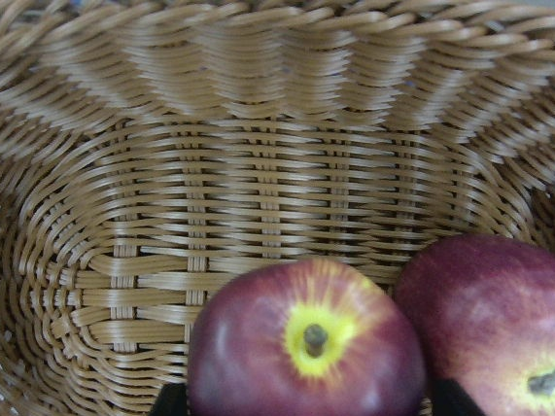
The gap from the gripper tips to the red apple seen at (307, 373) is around 1.3 inches.
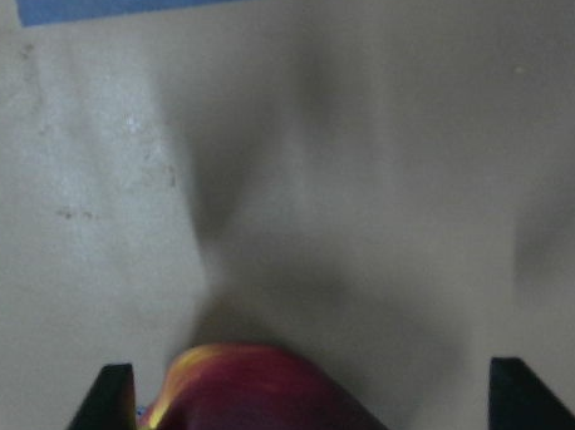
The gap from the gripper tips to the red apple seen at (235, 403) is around 0.8 inches.
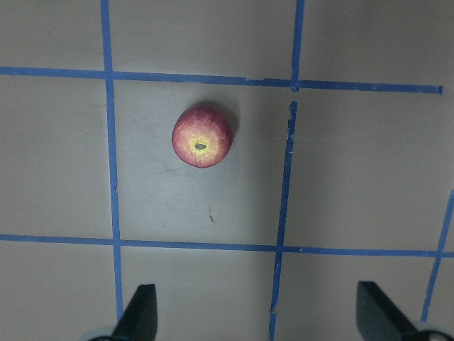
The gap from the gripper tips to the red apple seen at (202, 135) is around 9.6 inches.
